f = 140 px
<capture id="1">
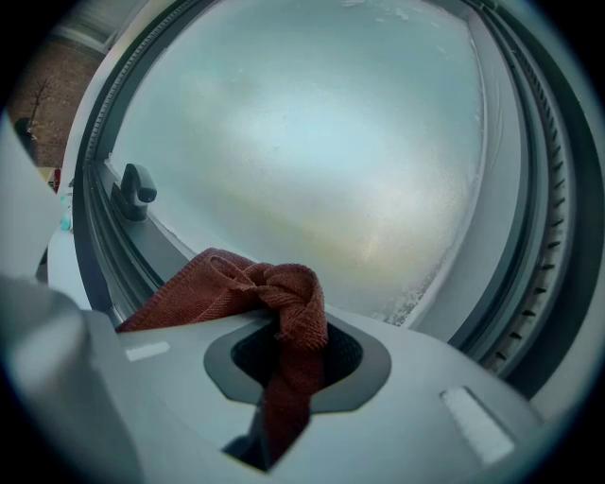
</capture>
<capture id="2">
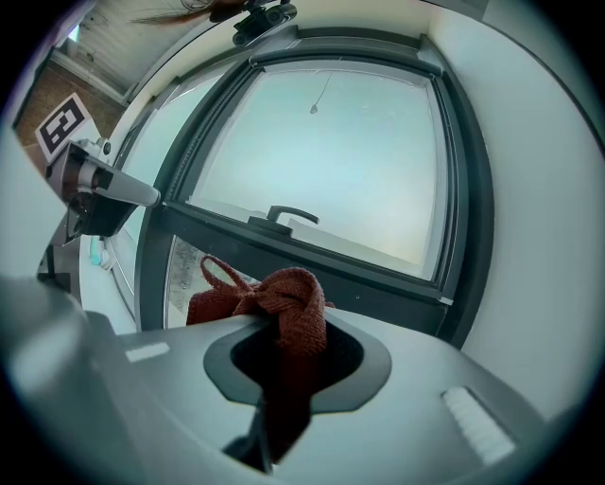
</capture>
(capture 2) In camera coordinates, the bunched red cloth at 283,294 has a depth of seventy-seven millimetres.
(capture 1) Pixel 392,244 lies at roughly one hundred one millimetres from the camera.
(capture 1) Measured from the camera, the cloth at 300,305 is seventy-four millimetres away.
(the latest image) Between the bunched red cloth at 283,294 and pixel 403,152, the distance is four hundred fifty-five millimetres.
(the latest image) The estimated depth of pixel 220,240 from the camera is three hundred eighteen millimetres.
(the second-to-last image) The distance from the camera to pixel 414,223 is ninety-six millimetres.
